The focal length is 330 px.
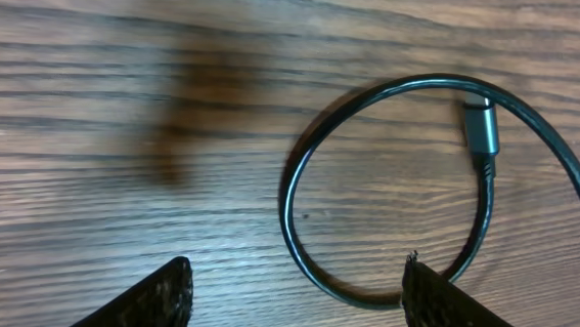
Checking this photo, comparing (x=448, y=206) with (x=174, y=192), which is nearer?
(x=174, y=192)

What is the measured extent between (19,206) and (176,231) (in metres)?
0.05

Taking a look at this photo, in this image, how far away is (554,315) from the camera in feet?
0.61

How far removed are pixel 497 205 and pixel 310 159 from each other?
0.09 meters

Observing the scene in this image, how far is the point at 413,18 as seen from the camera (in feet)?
0.37

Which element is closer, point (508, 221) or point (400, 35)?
point (400, 35)

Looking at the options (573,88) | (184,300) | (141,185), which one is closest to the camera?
(184,300)

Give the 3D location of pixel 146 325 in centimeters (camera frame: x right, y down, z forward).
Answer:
(-3.0, 3.4, 7.1)

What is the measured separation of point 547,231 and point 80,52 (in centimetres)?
21.1

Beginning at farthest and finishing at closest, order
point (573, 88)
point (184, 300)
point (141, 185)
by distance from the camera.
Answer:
point (573, 88)
point (141, 185)
point (184, 300)

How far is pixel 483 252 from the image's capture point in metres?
0.16

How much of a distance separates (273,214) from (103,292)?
0.222 feet

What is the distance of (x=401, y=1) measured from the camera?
11.0 cm

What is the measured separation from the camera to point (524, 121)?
0.13 m

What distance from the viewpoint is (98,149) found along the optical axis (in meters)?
0.11

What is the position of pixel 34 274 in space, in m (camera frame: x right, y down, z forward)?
(-0.087, 0.038, 0.116)

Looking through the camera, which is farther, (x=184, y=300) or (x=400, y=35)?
(x=400, y=35)

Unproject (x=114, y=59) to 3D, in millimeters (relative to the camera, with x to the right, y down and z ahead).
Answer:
(-52, -30, 99)

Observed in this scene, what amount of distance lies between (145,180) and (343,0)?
3.46 inches

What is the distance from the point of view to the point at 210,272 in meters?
0.13

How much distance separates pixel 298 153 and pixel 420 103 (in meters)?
0.05

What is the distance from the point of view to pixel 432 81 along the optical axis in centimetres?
11.8

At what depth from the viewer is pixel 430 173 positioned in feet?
0.44
